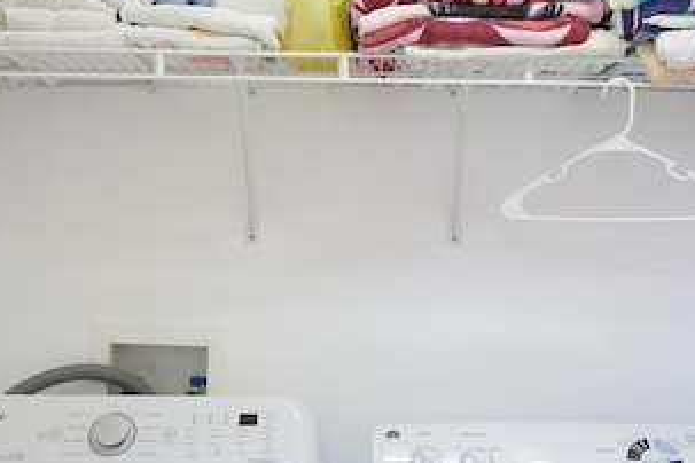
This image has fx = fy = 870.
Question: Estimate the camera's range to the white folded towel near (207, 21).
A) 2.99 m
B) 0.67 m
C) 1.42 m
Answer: C)

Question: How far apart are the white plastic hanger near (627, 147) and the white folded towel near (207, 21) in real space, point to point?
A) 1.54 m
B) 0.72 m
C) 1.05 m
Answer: B)

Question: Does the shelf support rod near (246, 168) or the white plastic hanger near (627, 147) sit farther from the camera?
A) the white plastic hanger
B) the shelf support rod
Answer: B)

